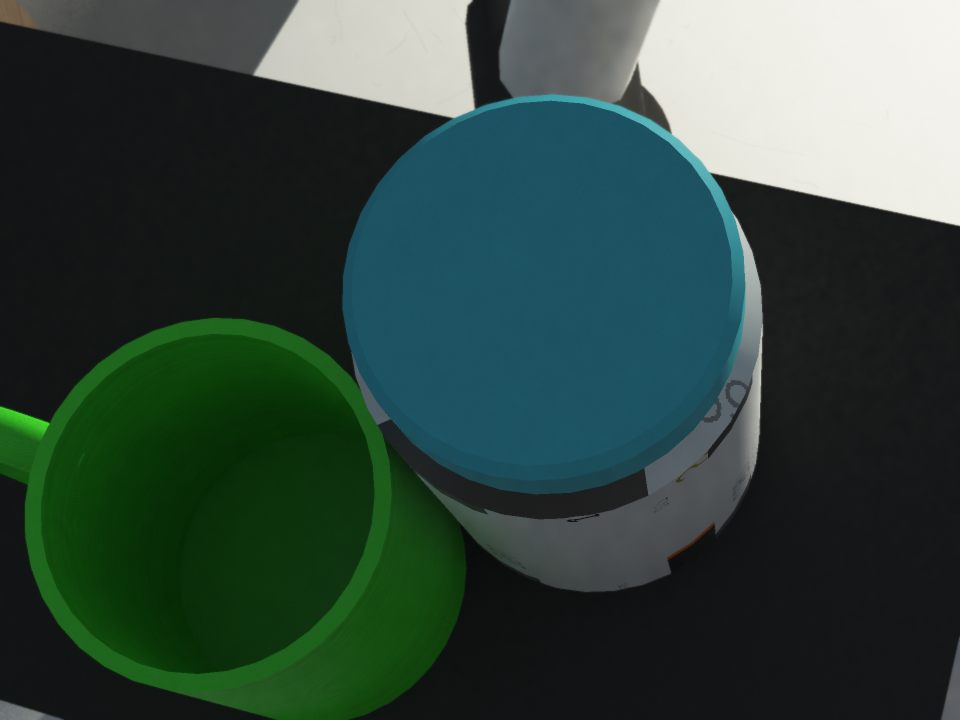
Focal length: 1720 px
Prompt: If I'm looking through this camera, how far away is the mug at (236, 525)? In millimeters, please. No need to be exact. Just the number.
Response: 383

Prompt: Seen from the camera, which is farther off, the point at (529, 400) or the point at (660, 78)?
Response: point at (660, 78)

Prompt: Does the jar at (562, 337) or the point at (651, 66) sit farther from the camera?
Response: point at (651, 66)

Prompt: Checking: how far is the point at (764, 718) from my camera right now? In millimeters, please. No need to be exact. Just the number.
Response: 359

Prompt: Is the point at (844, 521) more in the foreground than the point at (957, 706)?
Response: Yep

